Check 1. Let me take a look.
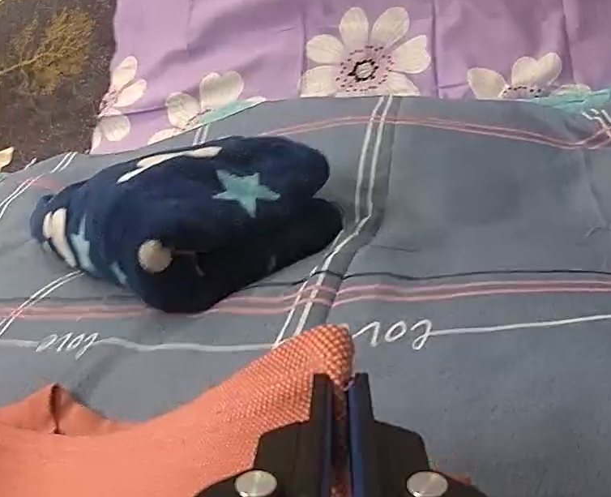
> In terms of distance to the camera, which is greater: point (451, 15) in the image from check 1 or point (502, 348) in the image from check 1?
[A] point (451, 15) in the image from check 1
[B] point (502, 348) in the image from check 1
A
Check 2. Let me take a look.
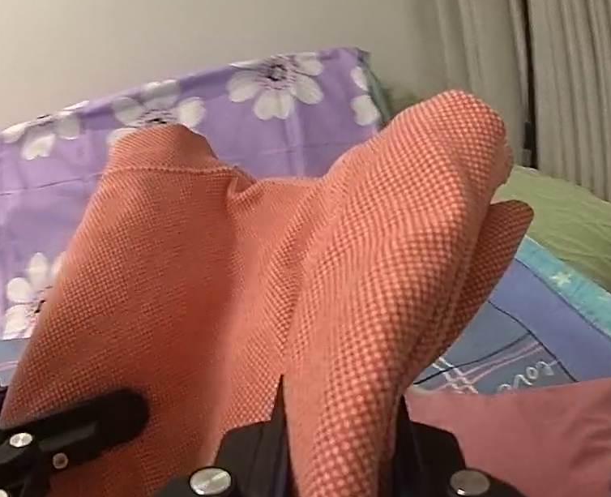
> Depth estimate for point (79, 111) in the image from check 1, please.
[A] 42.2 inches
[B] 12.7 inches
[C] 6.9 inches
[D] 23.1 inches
A
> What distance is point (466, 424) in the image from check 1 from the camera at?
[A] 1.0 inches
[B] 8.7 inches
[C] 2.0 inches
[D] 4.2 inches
B
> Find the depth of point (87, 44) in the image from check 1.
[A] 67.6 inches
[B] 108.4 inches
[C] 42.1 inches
C
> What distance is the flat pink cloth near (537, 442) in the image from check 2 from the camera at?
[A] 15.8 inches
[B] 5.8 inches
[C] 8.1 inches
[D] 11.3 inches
D
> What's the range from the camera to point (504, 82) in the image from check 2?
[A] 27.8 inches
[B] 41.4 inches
B
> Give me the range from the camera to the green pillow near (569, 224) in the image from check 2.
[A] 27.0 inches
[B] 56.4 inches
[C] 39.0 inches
A
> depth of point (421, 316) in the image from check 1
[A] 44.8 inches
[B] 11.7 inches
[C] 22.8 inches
B
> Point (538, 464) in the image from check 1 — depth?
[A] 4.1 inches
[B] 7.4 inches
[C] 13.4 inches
B
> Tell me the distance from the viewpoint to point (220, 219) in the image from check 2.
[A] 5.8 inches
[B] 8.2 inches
B
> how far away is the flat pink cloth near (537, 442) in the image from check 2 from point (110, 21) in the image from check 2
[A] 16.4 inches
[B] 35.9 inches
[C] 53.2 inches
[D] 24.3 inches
C
